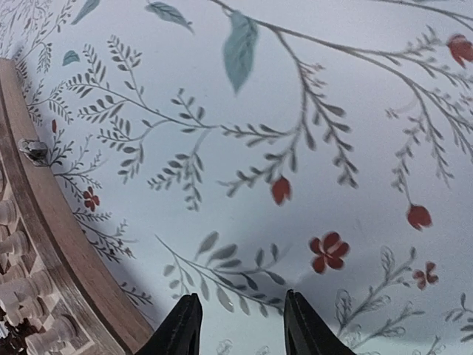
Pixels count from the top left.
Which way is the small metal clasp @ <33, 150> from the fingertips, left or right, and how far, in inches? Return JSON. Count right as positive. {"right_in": -5.5}
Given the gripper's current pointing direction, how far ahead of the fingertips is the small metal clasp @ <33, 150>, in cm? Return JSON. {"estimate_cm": 6.4}
